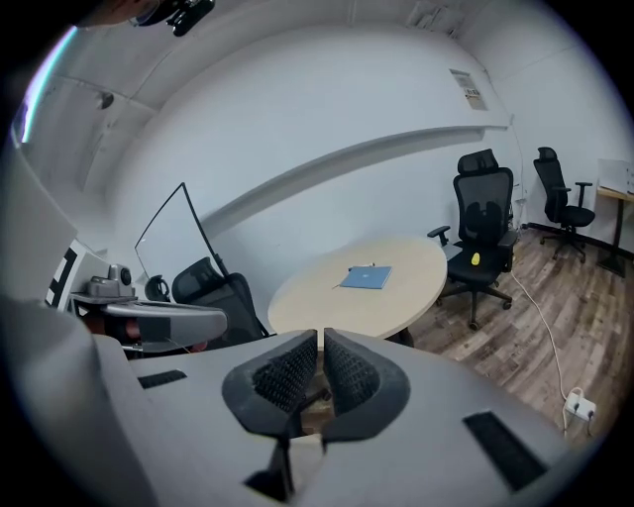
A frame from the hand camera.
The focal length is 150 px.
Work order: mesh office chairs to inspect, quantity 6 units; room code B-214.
Is the blue notebook @ (366, 278) more in the foreground than the spot at (293, 247)? Yes or no?
yes
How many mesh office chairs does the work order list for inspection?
6 units
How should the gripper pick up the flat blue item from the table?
Pinch it gently by one edge
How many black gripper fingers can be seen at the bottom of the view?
Two
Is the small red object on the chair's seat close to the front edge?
The small object on the chair's seat is yellow, not red.
From where this photo was taken, how far away is the spot at (242, 251) in centimeters? Digits only.
134.6
Between the spot at (305, 324) and the spot at (270, 269), which is nearer the lens?
spot at (305, 324)
